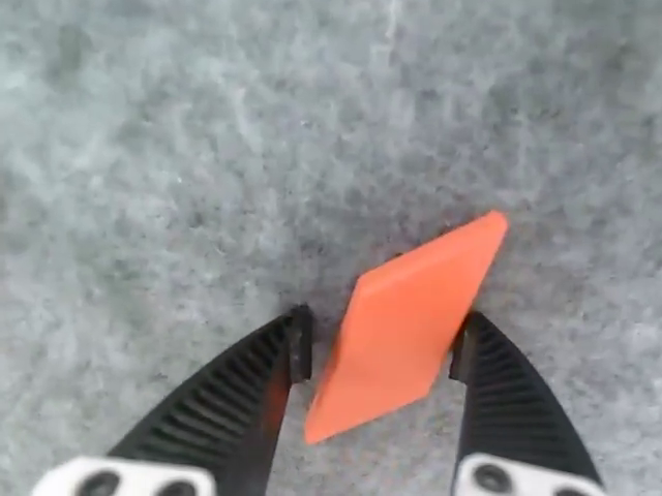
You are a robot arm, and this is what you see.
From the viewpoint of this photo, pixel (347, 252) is 11 centimeters away.
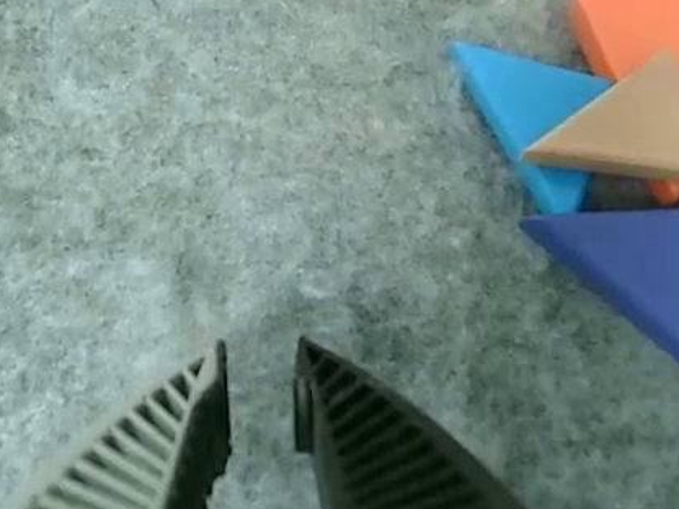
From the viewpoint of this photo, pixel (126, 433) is 11 centimeters away.
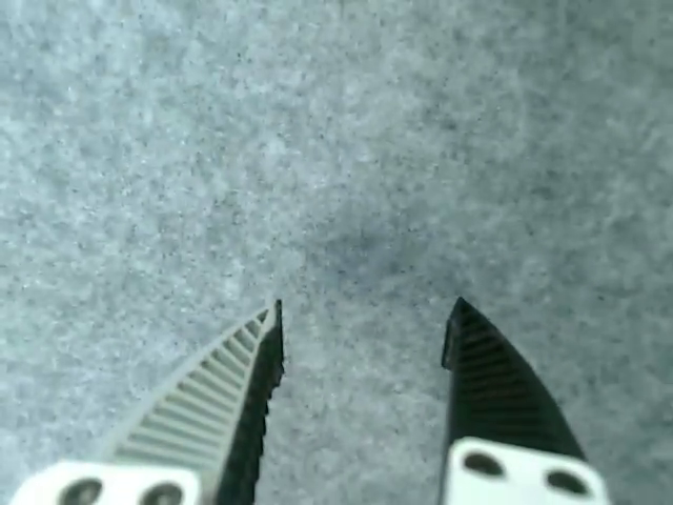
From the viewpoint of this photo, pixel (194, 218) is 14 centimeters away.
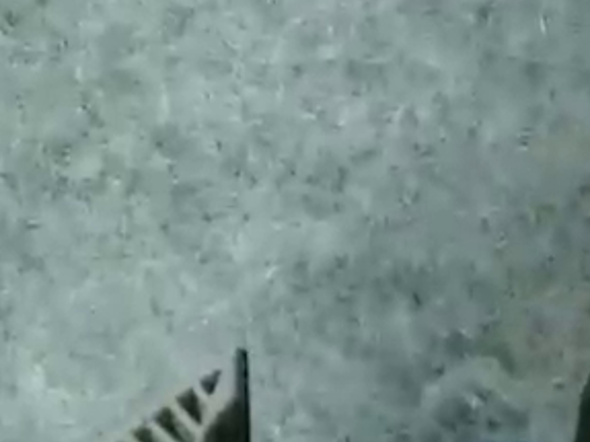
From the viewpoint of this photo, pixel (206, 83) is 20 centimeters away.
